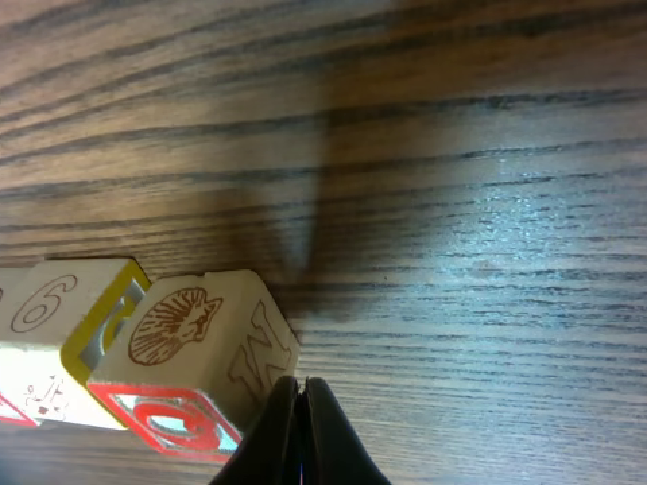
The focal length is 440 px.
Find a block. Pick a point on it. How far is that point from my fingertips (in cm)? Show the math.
Where the fingertips would meet: at (298, 401), depth ≈ 9.5 cm
Block: at (202, 350), depth ≈ 8.3 cm
Ahead = object depth − fingertip depth = 8.3 − 9.5 = -1.2 cm
Right of the fingertips ≈ -1.8 cm
Down from the fingertips ≈ -1.4 cm
Straight-line distance = √(ahead² + right² + down²) = √((-1.2)² + (-1.8)² + (-1.4)²) = 2.6 cm
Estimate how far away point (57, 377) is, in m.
0.093
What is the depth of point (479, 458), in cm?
12.7
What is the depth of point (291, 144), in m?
0.074
